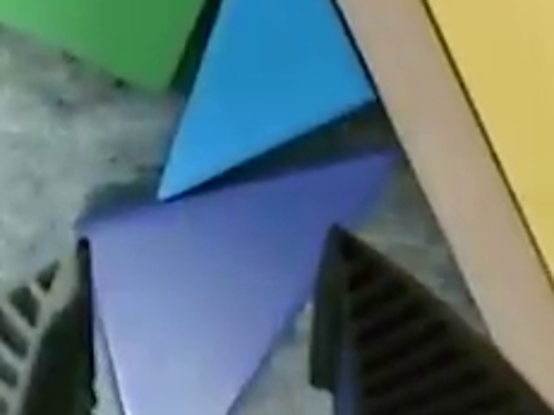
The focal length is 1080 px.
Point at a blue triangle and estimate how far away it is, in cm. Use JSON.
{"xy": [279, 73], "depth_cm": 15.1}
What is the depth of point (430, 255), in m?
0.162
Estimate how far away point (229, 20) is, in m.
0.151
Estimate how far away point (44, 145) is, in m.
0.162
